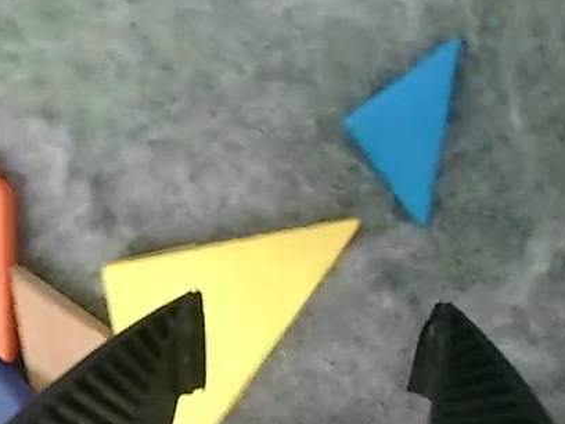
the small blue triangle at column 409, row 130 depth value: 16 cm
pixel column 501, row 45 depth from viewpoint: 16 cm
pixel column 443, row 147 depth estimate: 17 cm
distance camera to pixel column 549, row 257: 17 cm
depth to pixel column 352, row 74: 16 cm
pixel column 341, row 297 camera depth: 17 cm
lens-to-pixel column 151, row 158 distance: 17 cm
